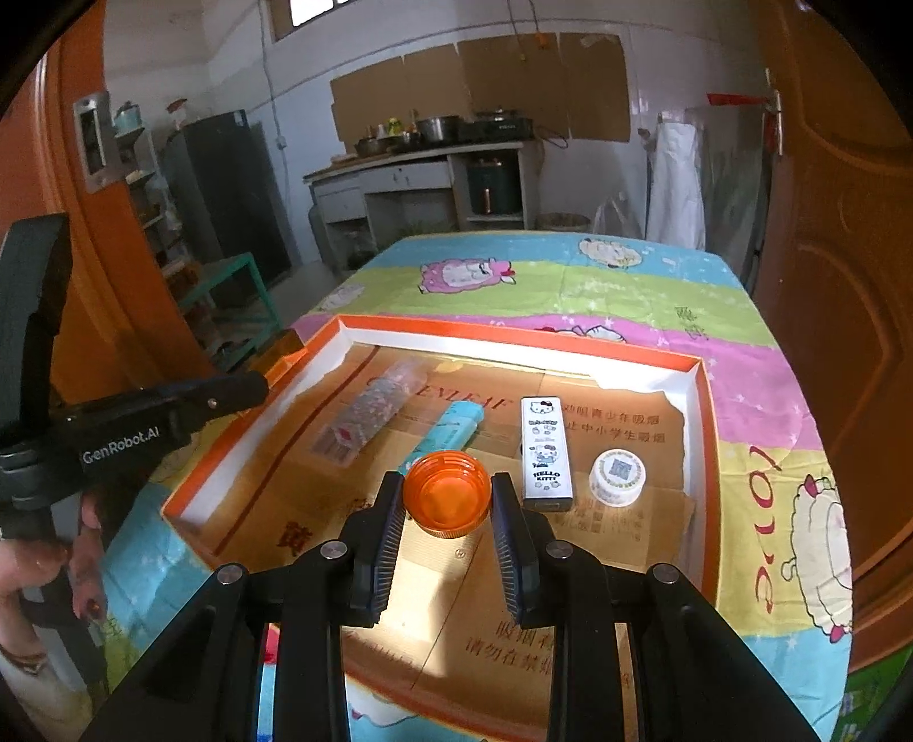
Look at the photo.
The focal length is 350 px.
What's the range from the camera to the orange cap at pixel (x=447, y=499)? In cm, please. 11.7 cm
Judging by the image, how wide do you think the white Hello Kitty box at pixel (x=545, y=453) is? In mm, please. 25 mm
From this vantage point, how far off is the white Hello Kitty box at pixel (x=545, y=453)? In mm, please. 180 mm
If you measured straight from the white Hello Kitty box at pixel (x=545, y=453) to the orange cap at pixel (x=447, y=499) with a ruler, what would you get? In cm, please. 8.2 cm
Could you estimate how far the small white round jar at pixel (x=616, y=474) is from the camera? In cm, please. 16.1 cm
